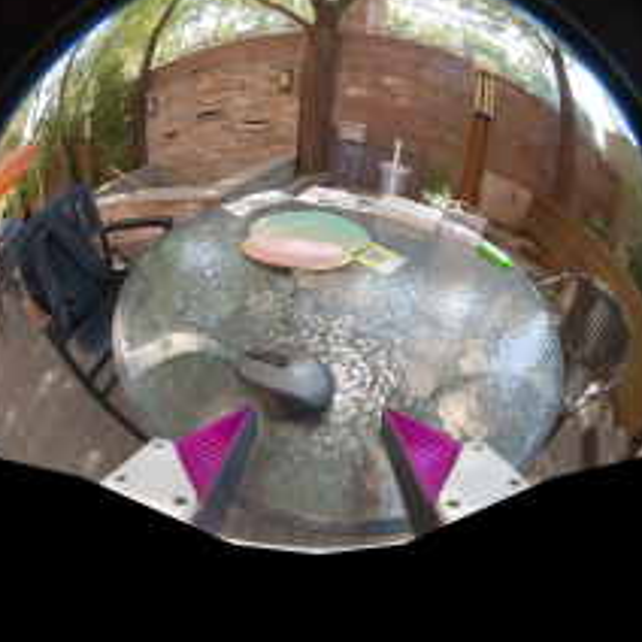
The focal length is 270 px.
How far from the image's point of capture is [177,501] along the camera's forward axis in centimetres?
6.1

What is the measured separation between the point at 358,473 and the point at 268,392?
0.099 metres

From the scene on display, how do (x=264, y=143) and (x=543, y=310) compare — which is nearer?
(x=543, y=310)

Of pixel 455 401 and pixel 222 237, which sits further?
pixel 222 237

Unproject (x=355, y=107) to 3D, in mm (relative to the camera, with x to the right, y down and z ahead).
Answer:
(443, -2642, 2460)

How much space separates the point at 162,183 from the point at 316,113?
8.781 ft

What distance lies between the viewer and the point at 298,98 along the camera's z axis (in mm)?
2297

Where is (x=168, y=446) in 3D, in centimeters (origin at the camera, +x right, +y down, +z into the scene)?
(-6.9, 5.8, 9.6)

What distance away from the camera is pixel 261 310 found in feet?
1.031

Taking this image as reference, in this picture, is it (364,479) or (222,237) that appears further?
(222,237)

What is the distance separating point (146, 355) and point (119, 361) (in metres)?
0.035

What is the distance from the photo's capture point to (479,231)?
158.6 cm

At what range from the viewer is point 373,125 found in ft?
8.502

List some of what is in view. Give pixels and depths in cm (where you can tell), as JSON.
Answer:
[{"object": "oval pinkish plate", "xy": [295, 243], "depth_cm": 39.0}, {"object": "brick wall", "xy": [222, 113], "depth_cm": 248.3}, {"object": "tree trunk", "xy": [322, 83]}, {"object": "mouse", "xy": [289, 377], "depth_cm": 20.9}]

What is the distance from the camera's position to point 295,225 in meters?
0.493

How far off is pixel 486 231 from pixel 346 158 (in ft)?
7.341

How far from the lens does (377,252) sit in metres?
0.446

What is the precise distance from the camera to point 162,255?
0.396 m
